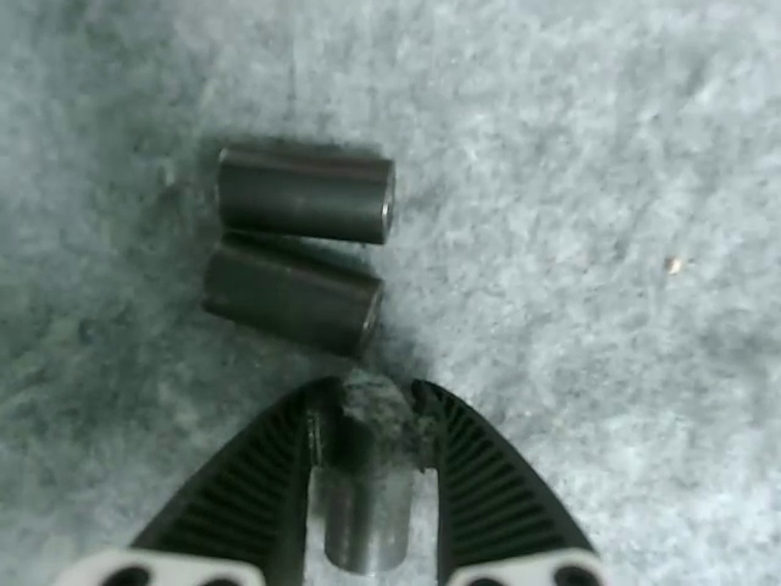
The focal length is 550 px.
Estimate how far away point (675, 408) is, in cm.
11.7
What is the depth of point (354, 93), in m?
0.118
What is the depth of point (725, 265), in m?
0.118
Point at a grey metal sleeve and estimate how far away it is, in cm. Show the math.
Position in the image: (337, 198)
Opposite edges: (218, 189), (392, 202)
Size in the image = sqrt((392 - 218)^2 + (202 - 189)^2) = 174 px
Actual size: about 3.3 cm
Depth = focal length * actual size / size in the image = 550 * 3.3 / 174 = 10.4 cm
